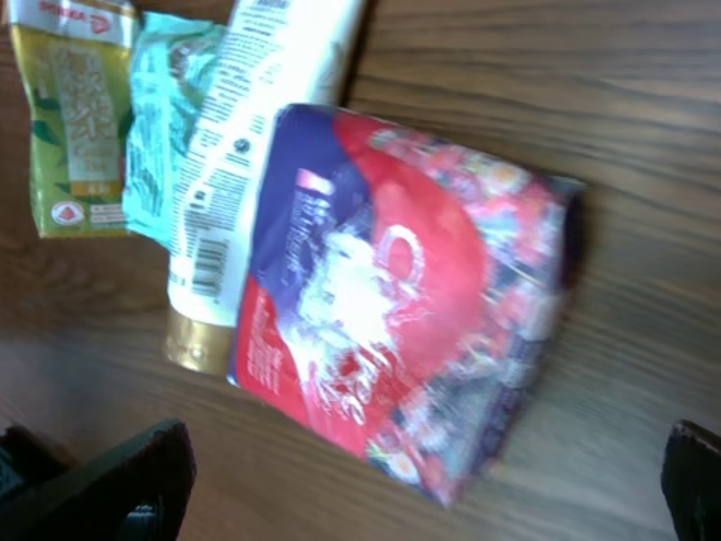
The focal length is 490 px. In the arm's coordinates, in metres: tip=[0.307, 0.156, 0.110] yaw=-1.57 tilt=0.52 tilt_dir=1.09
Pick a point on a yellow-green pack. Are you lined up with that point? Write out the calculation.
Yellow-green pack: at (74, 36)
Spot straight below the gripper: (524, 341)
Gap right in the image ≈ -0.246 m
Gap up in the image ≈ 0.121 m
Image right, in the arm's axes = (cos(yaw), sin(yaw)) = (cos(-1.57), sin(-1.57)) = (0.001, -1.000)
Image up, in the arm's axes = (-sin(yaw), cos(yaw)) = (1.000, 0.001)
Move = gap right × image right + gap up × image up = -0.246 × (0.001, -1.000) + 0.121 × (1.000, 0.001) = (0.121, 0.246) m
New position = tip + move = (0.307, 0.156) + (0.121, 0.246) = (0.428, 0.402) m
Length of the move = √(0.121² + 0.246²) = 0.274 m
Lined up (within 0.02 m)? 0.274 ≥ 0.02, so no
